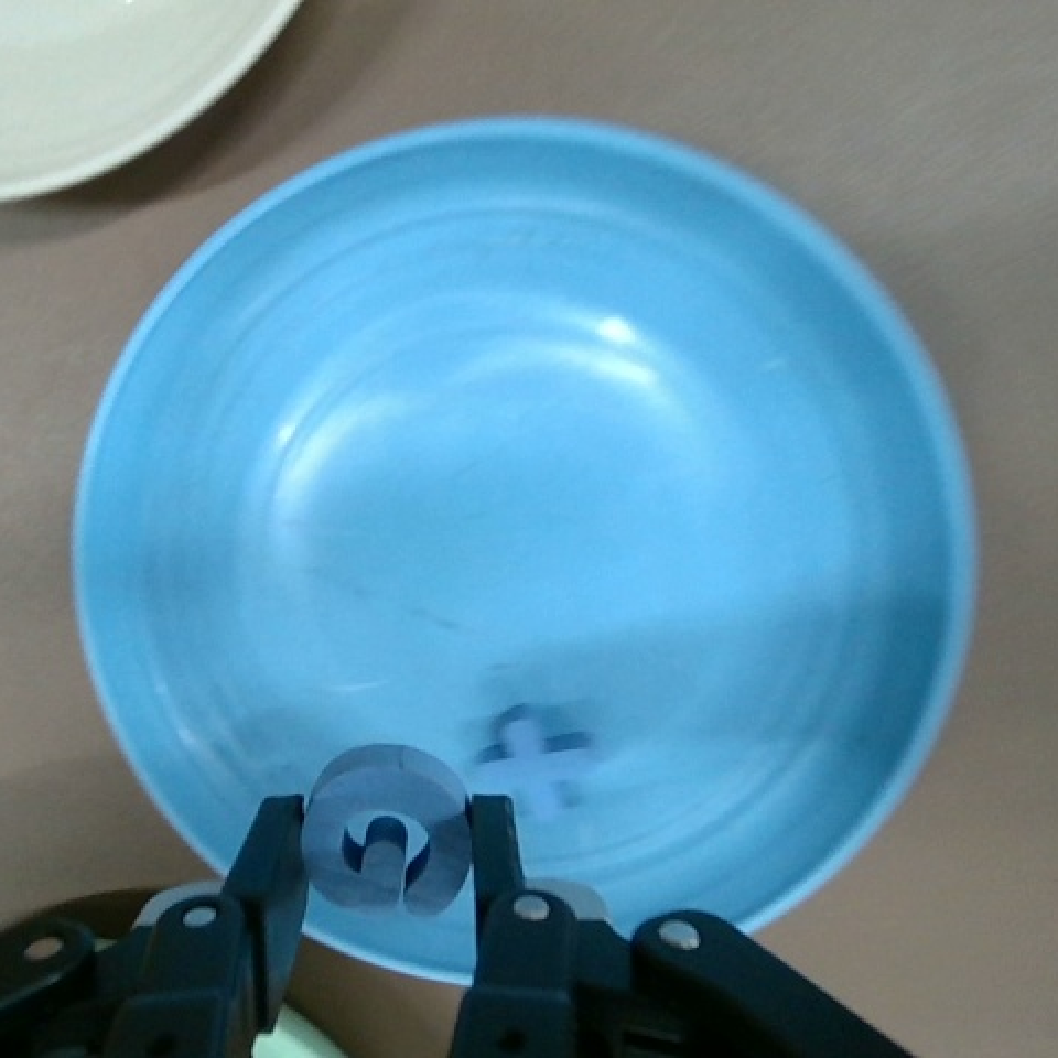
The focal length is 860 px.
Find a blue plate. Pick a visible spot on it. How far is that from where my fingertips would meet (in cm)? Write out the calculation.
Where the fingertips would meet: at (385, 843), depth ≈ 16.4 cm
Blue plate: at (521, 452), depth ≈ 20.4 cm
Forward = object depth − fingertip depth = 20.4 − 16.4 = 4.0 cm
Right of the fingertips ≈ 3.0 cm
Down from the fingertips ≈ -7.9 cm
Straight-line distance = √(forward² + right² + down²) = √(4.0² + 3.0² + (-7.9)²) = 9.3 cm
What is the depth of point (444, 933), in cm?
21.6
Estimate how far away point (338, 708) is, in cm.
21.9
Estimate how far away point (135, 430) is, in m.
0.196
